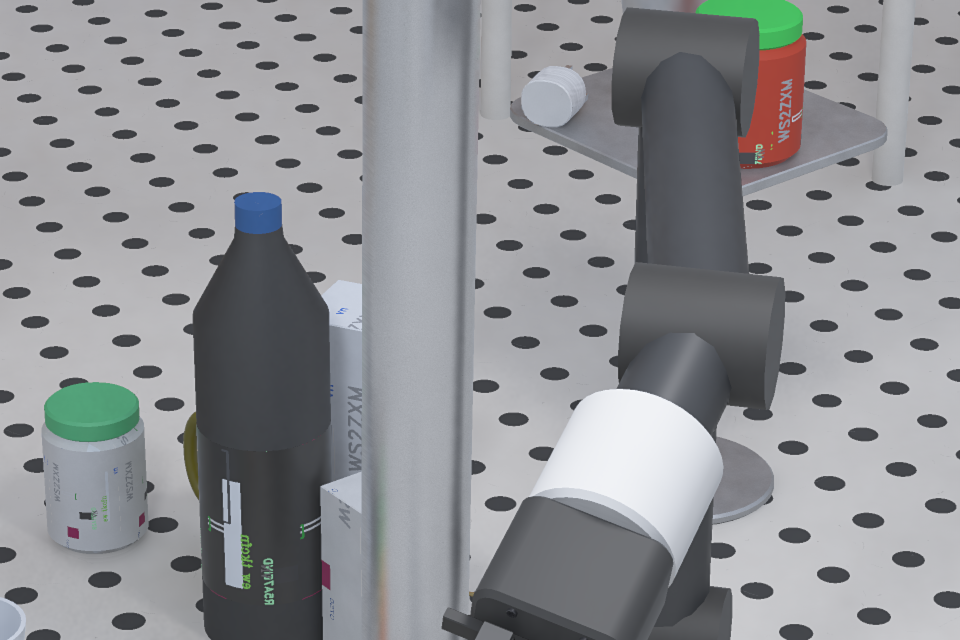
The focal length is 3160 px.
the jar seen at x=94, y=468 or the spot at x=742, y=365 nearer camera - The spot at x=742, y=365
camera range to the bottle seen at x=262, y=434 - 202 centimeters
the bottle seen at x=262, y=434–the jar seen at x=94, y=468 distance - 20 centimeters
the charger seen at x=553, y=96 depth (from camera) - 216 centimeters
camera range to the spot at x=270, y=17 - 319 centimeters
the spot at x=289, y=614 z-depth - 209 centimeters
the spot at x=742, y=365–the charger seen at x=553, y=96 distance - 72 centimeters
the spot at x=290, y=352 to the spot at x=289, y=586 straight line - 17 centimeters
